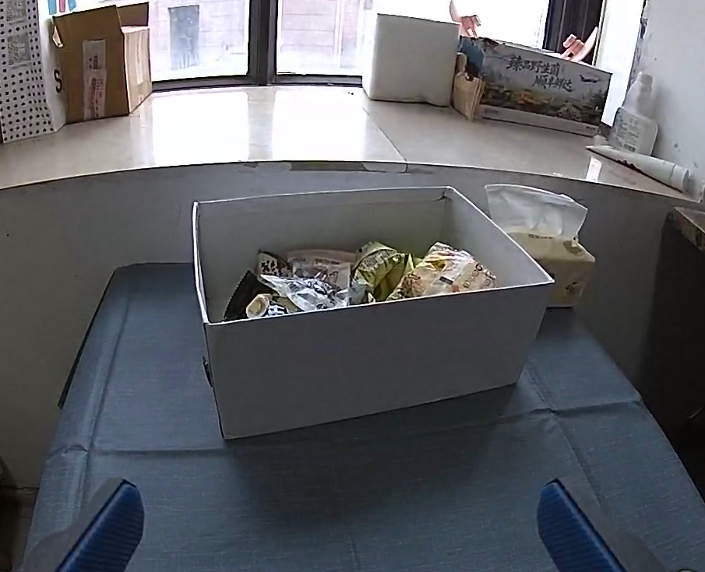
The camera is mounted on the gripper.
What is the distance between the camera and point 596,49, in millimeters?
The depth is 973 mm.
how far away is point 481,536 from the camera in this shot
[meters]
0.310 m.
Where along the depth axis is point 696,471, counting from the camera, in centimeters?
Depth: 102.9 cm.
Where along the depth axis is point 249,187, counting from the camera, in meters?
Approximately 0.562 m.
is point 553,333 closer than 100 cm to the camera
Yes
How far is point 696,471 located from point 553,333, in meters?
Roughly 1.006 m in a straight line.
